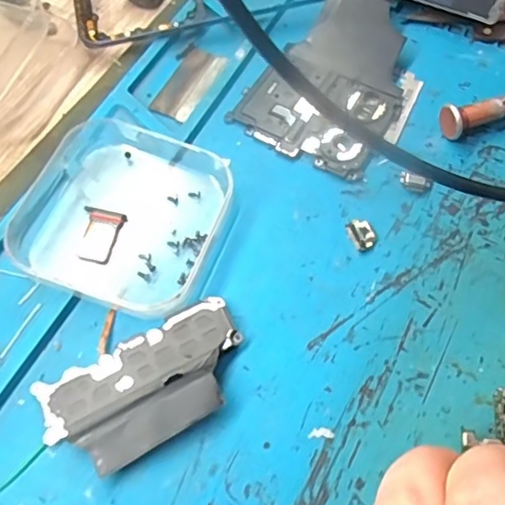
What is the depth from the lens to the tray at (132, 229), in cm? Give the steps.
Edges: (24, 196), (208, 262)
Real span across the line of sight ~ 7.0 cm
Span in pixels = sqrt((208 - 24)**2 + (262 - 196)**2) = 195 px
Focal length ~ 570 px
Depth = focal length * real span / span in pixels = 570 * 7.0 / 195 = 20.5 cm
